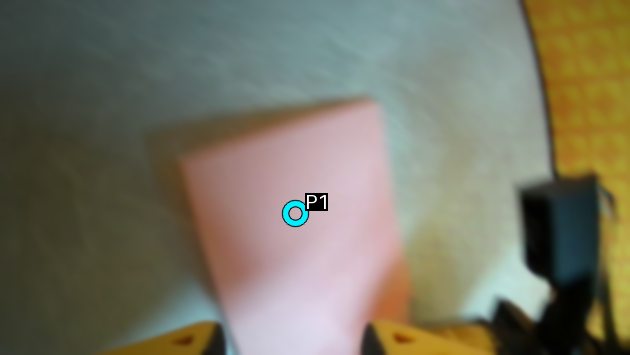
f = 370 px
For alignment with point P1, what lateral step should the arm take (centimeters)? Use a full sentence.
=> To line the gripper up with point P1, it needs to move 1.2 centimetres to the right.
